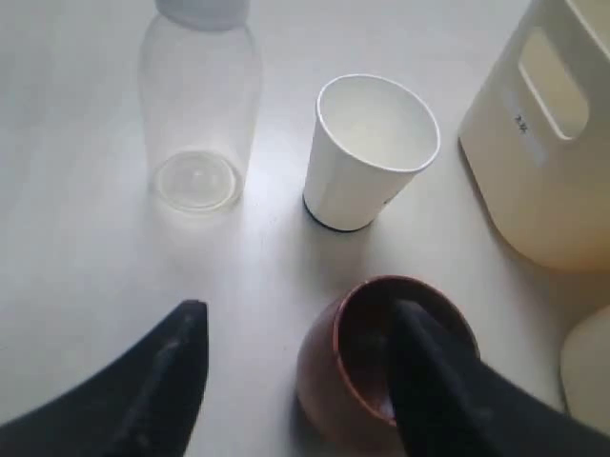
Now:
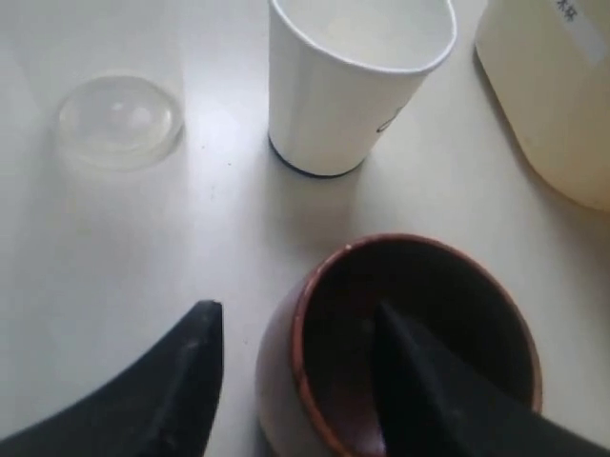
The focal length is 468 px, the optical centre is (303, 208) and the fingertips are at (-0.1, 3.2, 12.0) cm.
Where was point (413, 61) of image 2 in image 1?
[409, 162]
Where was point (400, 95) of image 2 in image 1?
[400, 183]
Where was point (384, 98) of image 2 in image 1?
[389, 185]
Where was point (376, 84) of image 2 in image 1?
[385, 177]
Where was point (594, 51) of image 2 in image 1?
[539, 156]
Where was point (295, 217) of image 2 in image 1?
[322, 261]
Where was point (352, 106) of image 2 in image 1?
[367, 188]
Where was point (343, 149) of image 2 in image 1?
[359, 213]
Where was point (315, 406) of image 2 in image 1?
[348, 377]
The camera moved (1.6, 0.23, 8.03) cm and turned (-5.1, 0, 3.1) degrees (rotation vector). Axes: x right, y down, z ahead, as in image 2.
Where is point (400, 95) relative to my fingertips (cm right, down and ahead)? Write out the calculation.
In image 1: (400, 183)
Lens distortion: small
Corrected for the turn = (400, 183) rotated by (5.1, 0, -3.1) degrees = (398, 136)
Shift in y = 136 - 95 = 41 px
Pixels from centre = 136 - 208 = -72 px
Depth = (focal length * move down - pixels from centre * move ahead) / shift = (468 * 0.23 - (-72) * 8.03) / 41 = (107.64 - (-578.16)) / 41 = 685.8 / 41 = 16.7 cm
Right of the camera = (x - centre x) * depth / focal length = (400 - 303) * 16.7 / 468 = 3.5 cm
Down from the camera = (y - centre y) * depth / focal length = (95 - 208) * 16.7 / 468 = -4.0 cm
Offset = (right, down, depth) - fingertips = (3.5, -4.0, 16.7) - (-0.1, 3.2, 12.0) = (3.6, -7.2, 4.7) cm
Would closing now pinch that exact spot? no
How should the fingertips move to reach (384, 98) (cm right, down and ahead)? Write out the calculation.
In image 1: (389, 185)
Lens distortion: small
Corrected for the turn = (389, 185) rotated by (5.1, 0, -3.1) degrees = (387, 138)
Shift in y = 138 - 98 = 40 px
Pixels from centre = 138 - 208 = -70 px
Depth = (focal length * move down - pixels from centre * move ahead) / shift = (468 * 0.23 - (-70) * 8.03) / 40 = (107.64 - (-562.1)) / 40 = 669.74 / 40 = 16.7 cm
Right of the camera = (x - centre x) * depth / focal length = (384 - 303) * 16.7 / 468 = 2.9 cm
Down from the camera = (y - centre y) * depth / focal length = (98 - 208) * 16.7 / 468 = -3.9 cm
Offset = (right, down, depth) - fingertips = (2.9, -3.9, 16.7) - (-0.1, 3.2, 12.0) = (3.0, -7.1, 4.7) cm
Would closing now pinch that exact spot? no
